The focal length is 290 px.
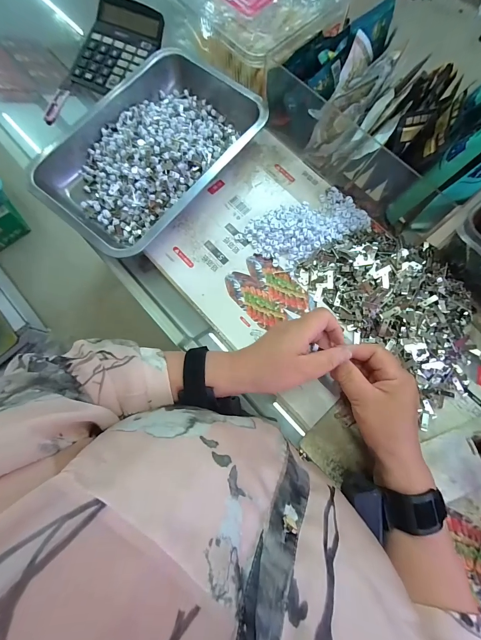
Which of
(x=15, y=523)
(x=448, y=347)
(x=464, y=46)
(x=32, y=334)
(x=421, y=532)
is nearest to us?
(x=15, y=523)

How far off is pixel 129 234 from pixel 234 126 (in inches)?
9.11

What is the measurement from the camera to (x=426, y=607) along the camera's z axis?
0.244 metres

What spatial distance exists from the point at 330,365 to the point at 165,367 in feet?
0.533

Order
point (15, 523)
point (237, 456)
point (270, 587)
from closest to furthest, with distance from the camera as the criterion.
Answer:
point (15, 523), point (270, 587), point (237, 456)

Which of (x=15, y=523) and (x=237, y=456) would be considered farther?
(x=237, y=456)

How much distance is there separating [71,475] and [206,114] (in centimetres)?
49.5

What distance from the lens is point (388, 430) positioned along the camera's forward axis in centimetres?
27.9

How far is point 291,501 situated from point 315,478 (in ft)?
0.147

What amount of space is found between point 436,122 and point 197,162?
0.926 feet

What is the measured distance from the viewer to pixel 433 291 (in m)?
0.350

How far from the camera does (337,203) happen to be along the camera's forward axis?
41.2 cm

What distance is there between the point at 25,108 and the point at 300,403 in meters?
0.721

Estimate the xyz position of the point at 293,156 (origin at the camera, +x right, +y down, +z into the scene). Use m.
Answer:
(0.081, -0.247, 0.438)

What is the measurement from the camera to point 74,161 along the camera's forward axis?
0.420 meters

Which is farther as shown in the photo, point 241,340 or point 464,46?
point 464,46

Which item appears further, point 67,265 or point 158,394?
point 67,265

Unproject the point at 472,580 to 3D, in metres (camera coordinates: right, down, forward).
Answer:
(0.246, 0.276, 0.307)

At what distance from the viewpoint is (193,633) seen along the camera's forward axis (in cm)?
13.9

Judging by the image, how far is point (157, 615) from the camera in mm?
137

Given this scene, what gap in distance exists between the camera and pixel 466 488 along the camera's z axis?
327 mm

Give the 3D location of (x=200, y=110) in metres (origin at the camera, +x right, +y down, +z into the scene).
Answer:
(-0.061, -0.321, 0.444)

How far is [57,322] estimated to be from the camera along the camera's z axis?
1567mm
